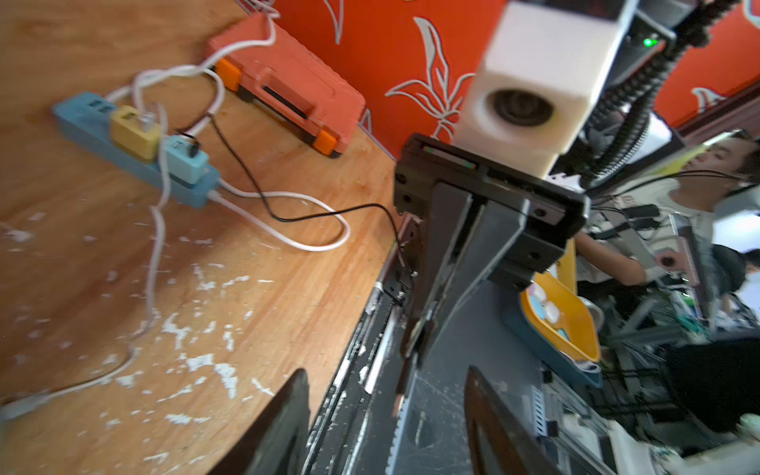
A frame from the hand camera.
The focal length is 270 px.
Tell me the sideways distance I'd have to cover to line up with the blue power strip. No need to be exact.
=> Left 34 cm.
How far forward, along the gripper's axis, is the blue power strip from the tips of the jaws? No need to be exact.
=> About 26 cm.
